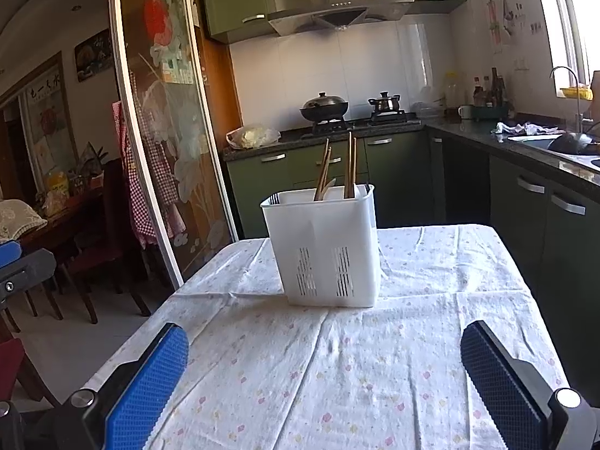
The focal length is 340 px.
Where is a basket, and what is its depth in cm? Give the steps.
Position in the image: (324, 245)
Opposite edges: (274, 253), (378, 244)
Size in the image = √((378 − 274)² + (253 − 244)²) = 104 px
Actual size ≈ 14.1 cm
Depth = focal length × actual size ÷ size in the image = 340 × 14.1 ÷ 104 = 46.1 cm
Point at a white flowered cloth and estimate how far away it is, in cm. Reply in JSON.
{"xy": [336, 438], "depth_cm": 26.8}
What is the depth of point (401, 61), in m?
2.266
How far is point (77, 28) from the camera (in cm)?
213.5
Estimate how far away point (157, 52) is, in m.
1.311
